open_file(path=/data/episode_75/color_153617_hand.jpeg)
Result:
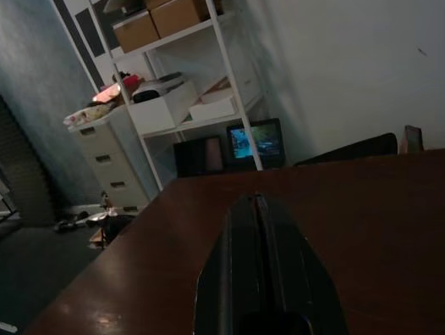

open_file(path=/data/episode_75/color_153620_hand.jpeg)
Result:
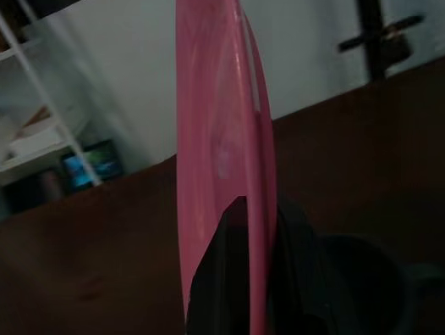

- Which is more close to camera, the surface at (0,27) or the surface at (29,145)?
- The surface at (0,27), it seems.
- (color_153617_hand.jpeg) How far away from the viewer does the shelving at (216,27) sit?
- The shelving at (216,27) sits about 1.03 m away.
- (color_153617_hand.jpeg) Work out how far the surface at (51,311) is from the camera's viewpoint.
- The depth is 0.45 m.
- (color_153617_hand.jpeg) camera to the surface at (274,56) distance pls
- Maybe 1.22 m.
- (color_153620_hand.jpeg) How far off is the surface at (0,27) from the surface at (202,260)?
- Best guess: 1.13 m.
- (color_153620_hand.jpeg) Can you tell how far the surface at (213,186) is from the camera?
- 0.18 m from the camera.
